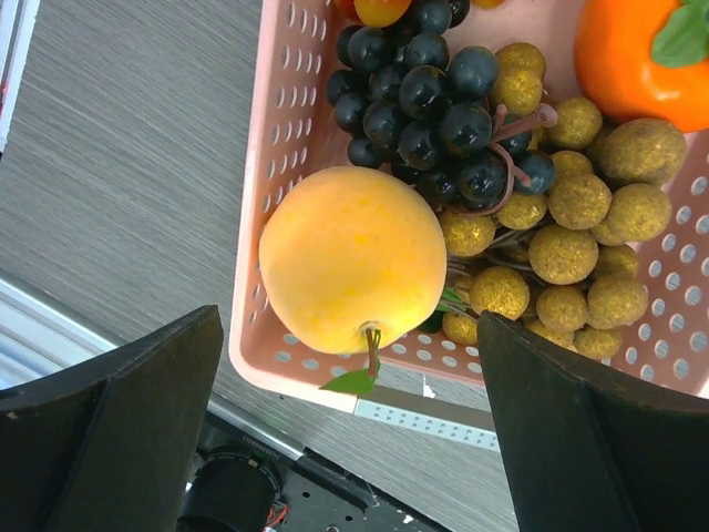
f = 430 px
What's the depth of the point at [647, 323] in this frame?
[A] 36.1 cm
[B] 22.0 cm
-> B
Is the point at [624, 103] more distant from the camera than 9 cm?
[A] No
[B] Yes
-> B
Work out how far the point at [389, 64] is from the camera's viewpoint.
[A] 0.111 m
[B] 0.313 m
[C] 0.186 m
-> C
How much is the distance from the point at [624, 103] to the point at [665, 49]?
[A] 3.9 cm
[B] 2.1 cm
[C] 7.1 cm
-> B
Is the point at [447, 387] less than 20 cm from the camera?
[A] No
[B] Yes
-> A
